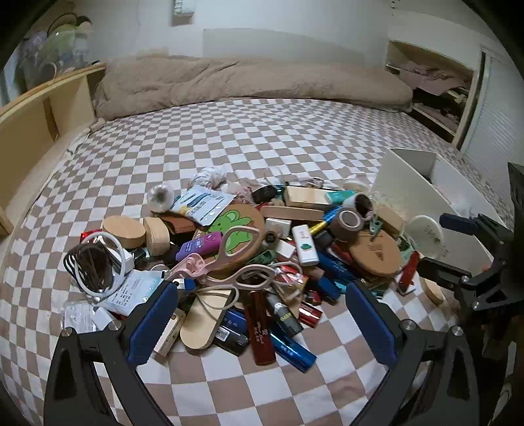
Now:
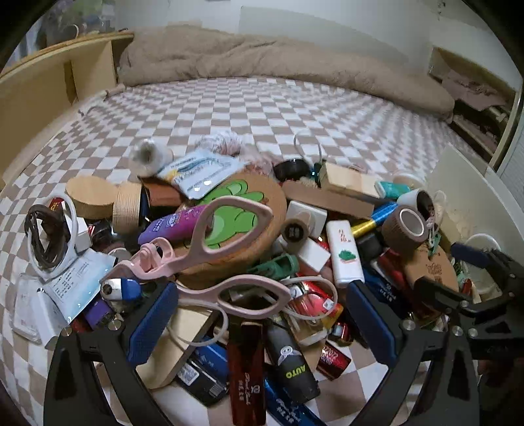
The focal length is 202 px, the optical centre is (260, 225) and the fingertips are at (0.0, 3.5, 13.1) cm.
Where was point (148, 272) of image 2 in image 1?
[194, 273]
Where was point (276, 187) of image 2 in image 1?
[257, 212]
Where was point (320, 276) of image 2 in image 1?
[290, 261]
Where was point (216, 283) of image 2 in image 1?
[233, 272]
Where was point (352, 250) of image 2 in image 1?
[309, 243]
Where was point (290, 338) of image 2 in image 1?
[279, 299]
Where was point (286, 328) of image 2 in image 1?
[276, 294]
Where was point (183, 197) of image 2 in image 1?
[197, 224]
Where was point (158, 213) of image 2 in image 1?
[181, 238]
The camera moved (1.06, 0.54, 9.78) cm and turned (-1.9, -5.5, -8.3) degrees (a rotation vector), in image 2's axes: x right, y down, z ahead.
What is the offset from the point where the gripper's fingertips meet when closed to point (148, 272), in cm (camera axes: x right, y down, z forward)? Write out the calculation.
In image 1: (194, 273)
Lens distortion: too large to triangulate
Depth by eye ≈ 10.1 cm
Right of the camera ≈ -6.4 cm
Down from the camera ≈ 2.7 cm
From the fingertips = (right, down, depth) - fingertips = (-6.4, 2.7, 10.1) - (0.0, 3.5, 13.1) = (-6.4, -0.8, -3.0) cm
Between the fingers? no
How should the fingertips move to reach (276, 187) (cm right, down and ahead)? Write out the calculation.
In image 1: (257, 212)
Lens distortion: too large to triangulate
Depth by eye ≈ 14.2 cm
Right of the camera = (x - centre x) × depth / focal length = (276 - 260) × 14.2 / 202 = 1.1 cm
Down from the camera = (y - centre y) × depth / focal length = (187 - 225) × 14.2 / 202 = -2.7 cm
From the fingertips = (right, down, depth) - fingertips = (1.1, -2.7, 14.2) - (0.0, 3.5, 13.1) = (1.1, -6.2, 1.1) cm
Between the fingers? no
